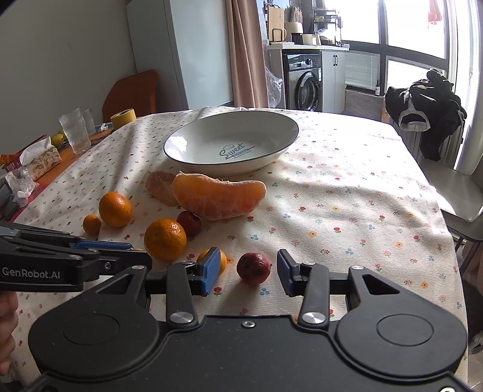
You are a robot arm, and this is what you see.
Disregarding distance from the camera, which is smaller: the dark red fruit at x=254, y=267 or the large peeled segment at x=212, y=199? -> the dark red fruit
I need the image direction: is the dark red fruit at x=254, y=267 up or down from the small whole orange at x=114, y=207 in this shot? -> down
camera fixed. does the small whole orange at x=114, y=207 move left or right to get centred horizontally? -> right
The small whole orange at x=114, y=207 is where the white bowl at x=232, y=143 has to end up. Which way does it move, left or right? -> left
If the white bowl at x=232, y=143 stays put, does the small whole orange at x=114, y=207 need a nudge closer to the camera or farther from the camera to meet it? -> farther
